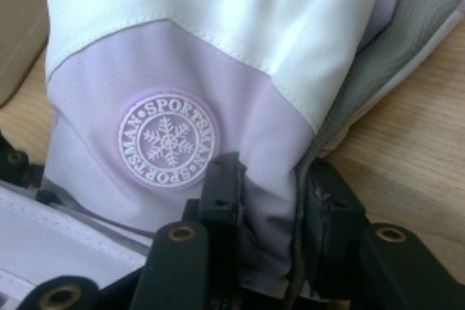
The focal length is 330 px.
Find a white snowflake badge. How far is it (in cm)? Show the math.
Position in the image: (168, 139)
Edges: (142, 181), (190, 99)
Apparent span = sqrt((190 - 142)**2 + (181 - 99)**2) = 95 px
True span ~ 2.5 cm
Distance from the camera = focal length * true span / apparent span = 330 * 2.5 / 95 = 8.7 cm
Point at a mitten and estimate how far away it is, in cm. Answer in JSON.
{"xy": [171, 77], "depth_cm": 8.4}
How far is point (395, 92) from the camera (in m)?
0.124
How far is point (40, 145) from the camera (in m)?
0.207
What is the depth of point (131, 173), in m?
0.088
